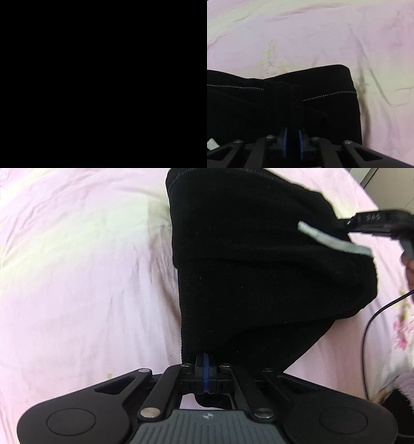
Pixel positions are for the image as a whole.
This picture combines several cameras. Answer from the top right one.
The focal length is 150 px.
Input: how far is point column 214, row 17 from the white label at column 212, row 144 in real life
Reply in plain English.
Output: The 3D distance between the white label at column 212, row 144 and point column 214, row 17 comes to 72.0 centimeters.
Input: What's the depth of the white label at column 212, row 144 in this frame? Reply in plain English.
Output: Looking through the camera, the white label at column 212, row 144 is about 13.0 centimeters away.
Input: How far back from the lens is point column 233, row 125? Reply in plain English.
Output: The estimated depth of point column 233, row 125 from the camera is 14.5 centimeters.
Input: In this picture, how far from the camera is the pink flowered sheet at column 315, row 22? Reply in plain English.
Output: The camera sees the pink flowered sheet at column 315, row 22 at a depth of 38.1 centimeters.
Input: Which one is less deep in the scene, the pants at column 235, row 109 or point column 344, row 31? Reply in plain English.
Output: Between the pants at column 235, row 109 and point column 344, row 31, the one more in the foreground is the pants at column 235, row 109.
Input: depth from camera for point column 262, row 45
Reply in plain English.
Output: From the lens, point column 262, row 45 is about 35.7 centimeters away.
